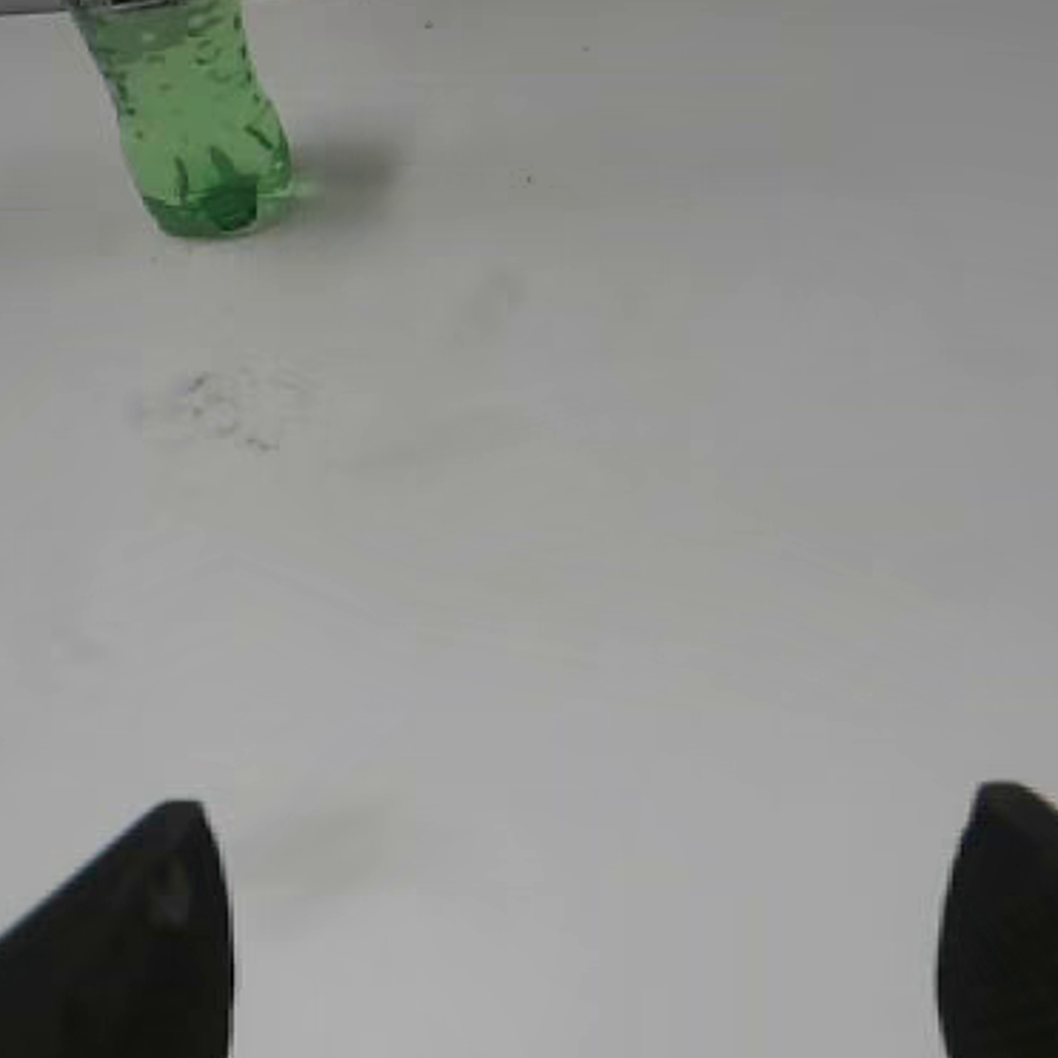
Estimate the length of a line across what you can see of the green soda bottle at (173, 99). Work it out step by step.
True span ≈ 5.0 cm
Endpoints: (122, 120), (251, 68)
Span in pixels = √((251 − 122)² + (120 − 68)²) = 139 px
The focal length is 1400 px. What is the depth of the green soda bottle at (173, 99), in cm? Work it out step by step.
Distance = focal length × true span / span in pixels = 1400 × 5.0 / 139 = 50.4 cm
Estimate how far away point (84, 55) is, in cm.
61.3
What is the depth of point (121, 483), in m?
0.465
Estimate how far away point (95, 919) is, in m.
0.094
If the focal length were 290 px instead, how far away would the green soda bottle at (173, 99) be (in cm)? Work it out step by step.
Distance = focal length × true span / span in pixels = 290 × 5.0 / 139 = 10.4 cm
